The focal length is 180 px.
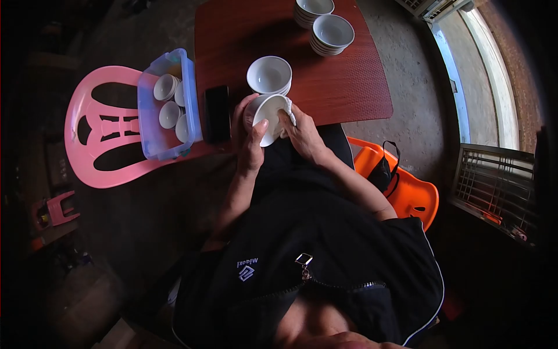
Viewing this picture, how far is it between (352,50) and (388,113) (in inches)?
8.62

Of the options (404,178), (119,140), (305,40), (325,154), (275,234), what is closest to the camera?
(275,234)

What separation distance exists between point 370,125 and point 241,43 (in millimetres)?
855

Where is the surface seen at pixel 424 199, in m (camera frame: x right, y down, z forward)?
(0.618, 0.120, 0.543)

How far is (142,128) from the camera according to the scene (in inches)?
18.11

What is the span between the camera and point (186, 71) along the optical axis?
0.403 m

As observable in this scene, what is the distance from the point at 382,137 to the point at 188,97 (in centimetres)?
104.1

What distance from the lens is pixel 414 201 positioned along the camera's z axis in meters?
0.591

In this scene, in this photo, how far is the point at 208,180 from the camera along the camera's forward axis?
91.3 cm

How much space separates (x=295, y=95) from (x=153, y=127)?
0.483 metres

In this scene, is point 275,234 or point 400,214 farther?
point 400,214

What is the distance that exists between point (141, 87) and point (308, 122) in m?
0.582

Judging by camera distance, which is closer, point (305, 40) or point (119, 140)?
point (305, 40)

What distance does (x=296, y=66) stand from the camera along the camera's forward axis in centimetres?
43.6

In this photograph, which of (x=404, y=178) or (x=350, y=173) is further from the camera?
(x=404, y=178)

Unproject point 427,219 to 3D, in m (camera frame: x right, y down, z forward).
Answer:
(0.609, 0.196, 0.501)

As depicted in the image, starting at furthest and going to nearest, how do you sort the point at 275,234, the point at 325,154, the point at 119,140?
the point at 119,140
the point at 325,154
the point at 275,234

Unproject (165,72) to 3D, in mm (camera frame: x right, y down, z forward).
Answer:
(-399, -357, 482)

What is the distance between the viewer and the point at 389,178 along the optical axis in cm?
65.8

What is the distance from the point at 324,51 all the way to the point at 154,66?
54.7 centimetres

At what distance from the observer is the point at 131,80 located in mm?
419

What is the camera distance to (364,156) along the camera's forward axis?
0.705 meters

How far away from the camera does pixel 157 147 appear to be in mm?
510
